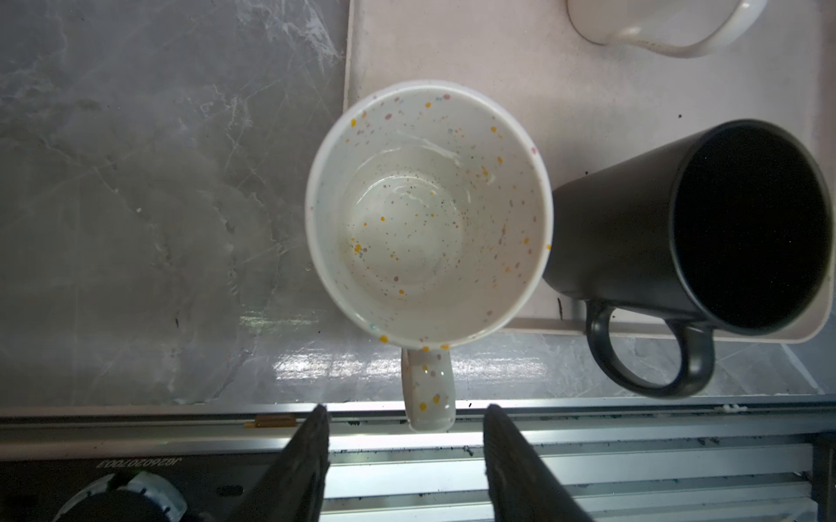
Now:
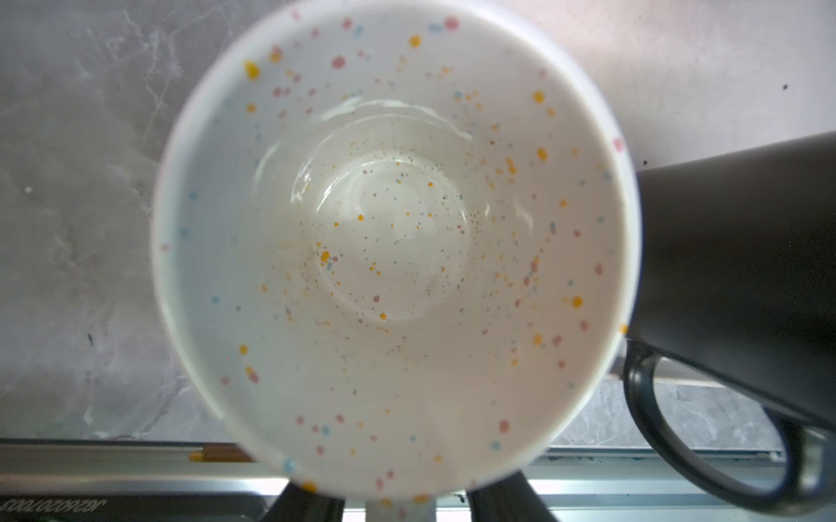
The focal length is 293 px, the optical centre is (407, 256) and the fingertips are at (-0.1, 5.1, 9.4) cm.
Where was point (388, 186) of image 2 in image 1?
[401, 195]
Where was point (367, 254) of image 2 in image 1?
[388, 245]
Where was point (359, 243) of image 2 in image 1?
[382, 237]
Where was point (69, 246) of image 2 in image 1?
[165, 250]
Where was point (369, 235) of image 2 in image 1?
[389, 231]
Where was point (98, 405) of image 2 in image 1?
[179, 376]
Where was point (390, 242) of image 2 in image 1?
[404, 236]
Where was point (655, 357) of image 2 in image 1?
[608, 310]
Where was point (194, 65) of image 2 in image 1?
[261, 118]
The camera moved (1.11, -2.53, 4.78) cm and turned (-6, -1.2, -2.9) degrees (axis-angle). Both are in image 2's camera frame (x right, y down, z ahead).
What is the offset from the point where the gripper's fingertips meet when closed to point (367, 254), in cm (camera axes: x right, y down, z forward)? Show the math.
In image 1: (388, 245)
Lens distortion: small
Corrected for the turn = (388, 245) rotated by (6, 1.2, 2.9) degrees = (395, 213)
Disparity in y = 213 - 254 = -41 px
Pixels from centre = 213 - 256 = -43 px
Depth = (focal length * move down - pixels from centre * move ahead) / disparity = (293 * (-2.53) - (-43) * 4.78) / (-41) = (-741.29 - (-205.54)) / (-41) = -535.75 / (-41) = 13.1 cm
Right of the camera = (x - centre x) * depth / focal length = (367 - 407) * 13.1 / 293 = -1.8 cm
Down from the camera = (y - centre y) * depth / focal length = (254 - 256) * 13.1 / 293 = -0.1 cm
Offset = (right, down, depth) - fingertips = (-1.8, -0.1, 13.1) - (-0.1, 5.1, 9.4) = (-1.7, -5.2, 3.7) cm
Is that point where the fingertips would close? no
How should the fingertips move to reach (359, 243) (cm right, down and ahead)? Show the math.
In image 1: (382, 237)
Lens distortion: small
Corrected for the turn = (382, 237) rotated by (6, 1.2, 2.9) degrees = (390, 205)
Disparity in y = 205 - 243 = -38 px
Pixels from centre = 205 - 256 = -51 px
Depth = (focal length * move down - pixels from centre * move ahead) / disparity = (293 * (-2.53) - (-51) * 4.78) / (-38) = (-741.29 - (-243.78)) / (-38) = -497.51 / (-38) = 13.1 cm
Right of the camera = (x - centre x) * depth / focal length = (359 - 407) * 13.1 / 293 = -2.1 cm
Down from the camera = (y - centre y) * depth / focal length = (243 - 256) * 13.1 / 293 = -0.6 cm
Offset = (right, down, depth) - fingertips = (-2.1, -0.6, 13.1) - (-0.1, 5.1, 9.4) = (-2.0, -5.7, 3.7) cm
Is that point where the fingertips would close? no
